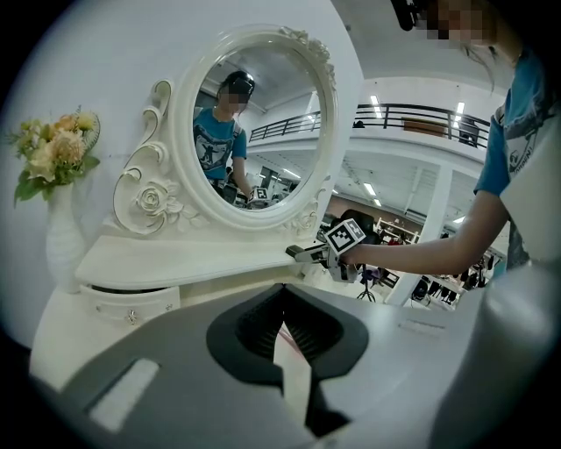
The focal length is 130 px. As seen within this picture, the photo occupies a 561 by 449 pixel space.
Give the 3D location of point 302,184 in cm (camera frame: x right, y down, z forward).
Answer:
(8.4, -14.8, 50.6)

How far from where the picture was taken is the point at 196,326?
4.7 cm

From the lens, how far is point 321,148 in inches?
19.51

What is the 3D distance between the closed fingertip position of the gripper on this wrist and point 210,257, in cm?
23.0

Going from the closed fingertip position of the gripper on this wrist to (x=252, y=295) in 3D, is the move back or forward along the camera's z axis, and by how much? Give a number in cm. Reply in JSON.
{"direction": "back", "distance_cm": 2.6}

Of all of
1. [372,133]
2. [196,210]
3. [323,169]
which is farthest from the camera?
[372,133]

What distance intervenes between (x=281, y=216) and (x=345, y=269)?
25.6 centimetres

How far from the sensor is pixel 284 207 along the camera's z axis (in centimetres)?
46.2

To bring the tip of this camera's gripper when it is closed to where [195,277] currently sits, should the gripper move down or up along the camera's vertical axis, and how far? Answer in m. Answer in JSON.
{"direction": "down", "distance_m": 0.045}

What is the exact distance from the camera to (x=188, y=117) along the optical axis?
183 mm

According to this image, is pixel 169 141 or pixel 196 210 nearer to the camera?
pixel 169 141

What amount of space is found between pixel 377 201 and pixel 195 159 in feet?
17.057

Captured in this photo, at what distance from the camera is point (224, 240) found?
1.143 feet

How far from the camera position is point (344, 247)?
304 mm

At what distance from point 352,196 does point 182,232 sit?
4951 millimetres

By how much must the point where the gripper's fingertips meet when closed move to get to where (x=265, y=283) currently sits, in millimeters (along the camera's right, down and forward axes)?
(-58, 136, 274)

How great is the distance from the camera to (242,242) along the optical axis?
1.269ft

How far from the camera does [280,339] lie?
21.7 centimetres

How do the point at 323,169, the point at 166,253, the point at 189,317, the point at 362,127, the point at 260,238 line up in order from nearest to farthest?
1. the point at 189,317
2. the point at 166,253
3. the point at 260,238
4. the point at 323,169
5. the point at 362,127

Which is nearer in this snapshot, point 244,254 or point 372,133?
point 244,254

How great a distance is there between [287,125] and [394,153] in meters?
3.188

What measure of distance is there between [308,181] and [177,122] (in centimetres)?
44.7

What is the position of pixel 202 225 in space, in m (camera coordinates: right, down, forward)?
(-0.192, 0.009, 0.296)

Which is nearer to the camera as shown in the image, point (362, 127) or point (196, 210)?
point (196, 210)

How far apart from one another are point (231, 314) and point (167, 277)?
196 millimetres

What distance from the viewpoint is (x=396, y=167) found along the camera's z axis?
2265 millimetres

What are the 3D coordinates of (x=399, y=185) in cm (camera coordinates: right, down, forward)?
(326.9, -102.4, 289.7)
